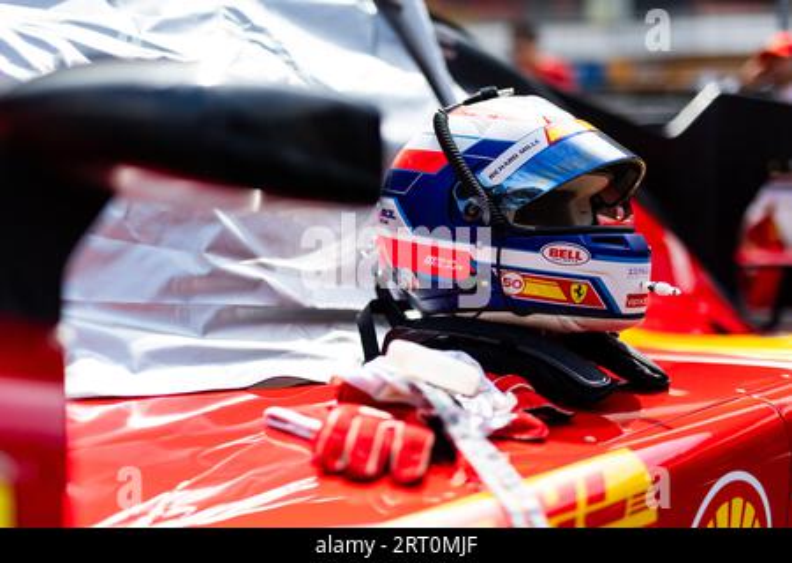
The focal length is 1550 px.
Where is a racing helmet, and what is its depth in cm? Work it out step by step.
Position in the image: (514, 219)
Edge pixels: (384, 183), (648, 257)
Span in the image = √((648 - 384)² + (257 - 183)²) = 274 px
True span ≈ 32.5 cm
Depth = focal length · true span / span in the image = 1550 · 32.5 / 274 = 183.9 cm
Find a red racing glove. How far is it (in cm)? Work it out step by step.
Position in the image: (359, 440)
Edge pixels: (266, 417), (430, 458)
Span in the image = √((430 - 266)² + (458 - 417)²) = 169 px
True span ≈ 17.0 cm
Depth = focal length · true span / span in the image = 1550 · 17.0 / 169 = 155.9 cm
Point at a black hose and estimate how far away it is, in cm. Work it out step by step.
Position in the image: (465, 171)
Edge pixels: (435, 113), (498, 227)
Span in the image = √((498 - 435)² + (227 - 113)²) = 130 px
True span ≈ 15.3 cm
Depth = focal length · true span / span in the image = 1550 · 15.3 / 130 = 182.4 cm
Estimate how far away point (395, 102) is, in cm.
245.8
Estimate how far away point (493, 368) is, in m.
1.84
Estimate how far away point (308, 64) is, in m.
2.35
